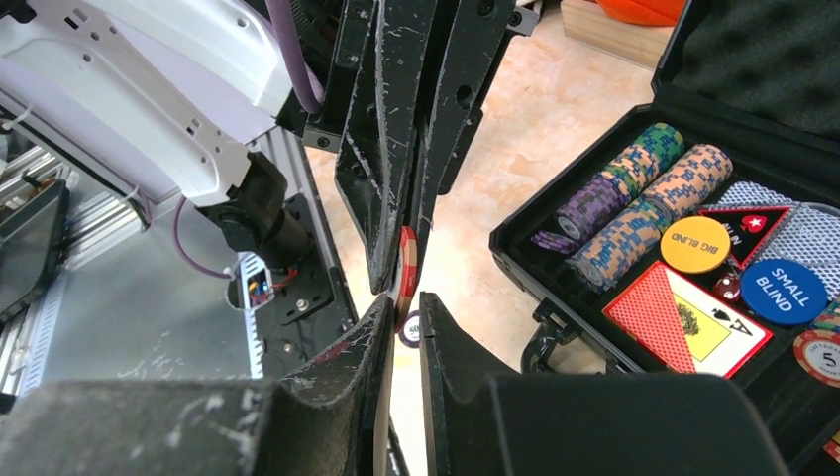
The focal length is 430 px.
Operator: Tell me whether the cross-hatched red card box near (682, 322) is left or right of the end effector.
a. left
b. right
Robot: b.
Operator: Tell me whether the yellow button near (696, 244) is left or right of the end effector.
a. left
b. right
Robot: b.
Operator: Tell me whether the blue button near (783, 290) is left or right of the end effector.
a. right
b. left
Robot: a.
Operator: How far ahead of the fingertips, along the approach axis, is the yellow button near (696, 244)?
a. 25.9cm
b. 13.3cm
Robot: b.
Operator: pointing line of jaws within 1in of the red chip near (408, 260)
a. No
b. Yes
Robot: b.
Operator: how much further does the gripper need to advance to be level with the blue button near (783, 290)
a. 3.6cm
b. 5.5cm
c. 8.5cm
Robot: c.
